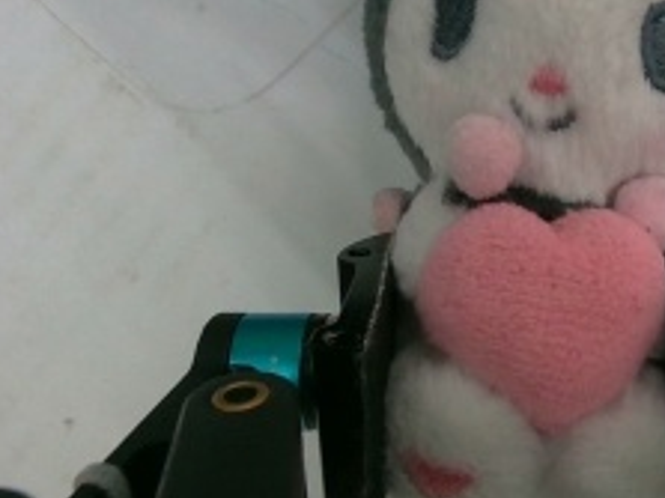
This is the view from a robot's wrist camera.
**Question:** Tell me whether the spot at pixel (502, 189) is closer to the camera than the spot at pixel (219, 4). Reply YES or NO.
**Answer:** YES

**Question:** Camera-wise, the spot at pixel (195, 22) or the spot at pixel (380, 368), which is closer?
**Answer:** The spot at pixel (380, 368)

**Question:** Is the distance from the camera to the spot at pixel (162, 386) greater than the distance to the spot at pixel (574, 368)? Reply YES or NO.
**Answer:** YES

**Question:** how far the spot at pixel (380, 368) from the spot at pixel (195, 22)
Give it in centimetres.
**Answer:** Around 12.5 centimeters

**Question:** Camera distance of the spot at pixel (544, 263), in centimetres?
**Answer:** Around 5.7 centimeters

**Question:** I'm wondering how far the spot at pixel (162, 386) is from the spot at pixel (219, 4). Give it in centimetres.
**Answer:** Around 9.2 centimeters

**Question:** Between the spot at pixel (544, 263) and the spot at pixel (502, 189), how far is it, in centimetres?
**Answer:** Around 1.1 centimeters

